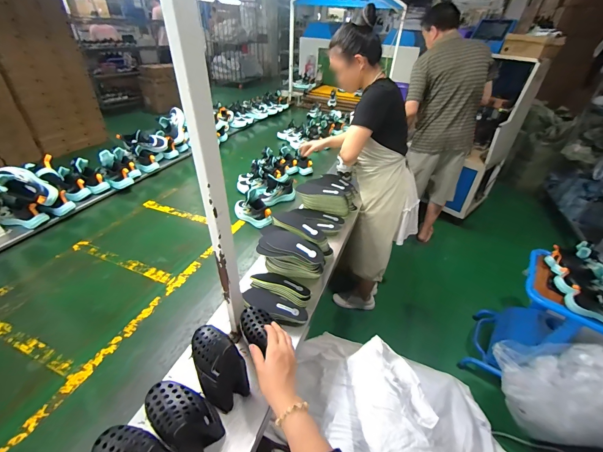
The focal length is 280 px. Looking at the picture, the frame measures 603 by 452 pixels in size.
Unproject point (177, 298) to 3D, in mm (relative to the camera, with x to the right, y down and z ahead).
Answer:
(-350, 205, 811)

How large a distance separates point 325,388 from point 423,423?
0.25m

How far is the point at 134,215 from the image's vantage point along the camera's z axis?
111.1 cm

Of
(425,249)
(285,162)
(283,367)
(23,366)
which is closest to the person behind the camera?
(283,367)

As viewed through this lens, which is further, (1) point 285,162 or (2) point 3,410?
(1) point 285,162

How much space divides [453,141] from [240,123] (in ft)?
4.54

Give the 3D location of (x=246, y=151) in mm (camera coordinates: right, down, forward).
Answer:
(-397, -539, 2063)

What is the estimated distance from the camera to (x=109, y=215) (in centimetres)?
124.8

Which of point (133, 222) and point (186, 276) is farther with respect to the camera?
point (133, 222)

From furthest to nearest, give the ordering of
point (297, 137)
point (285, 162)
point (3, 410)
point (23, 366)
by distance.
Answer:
point (297, 137)
point (285, 162)
point (23, 366)
point (3, 410)

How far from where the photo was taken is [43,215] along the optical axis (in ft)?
3.28

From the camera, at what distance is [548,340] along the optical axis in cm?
105.5

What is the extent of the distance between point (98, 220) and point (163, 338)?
0.74 m

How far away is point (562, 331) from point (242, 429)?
1152mm

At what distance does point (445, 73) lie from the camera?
154.7 cm

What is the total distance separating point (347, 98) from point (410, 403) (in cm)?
248.3

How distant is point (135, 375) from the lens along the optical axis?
0.63m

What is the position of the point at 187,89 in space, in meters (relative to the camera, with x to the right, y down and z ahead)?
(-0.146, -0.175, 0.366)

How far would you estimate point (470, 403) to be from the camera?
0.93m

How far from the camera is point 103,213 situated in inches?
47.33

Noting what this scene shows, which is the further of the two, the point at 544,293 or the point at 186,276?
the point at 544,293

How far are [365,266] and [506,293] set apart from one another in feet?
3.35

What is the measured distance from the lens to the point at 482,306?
1.70 meters
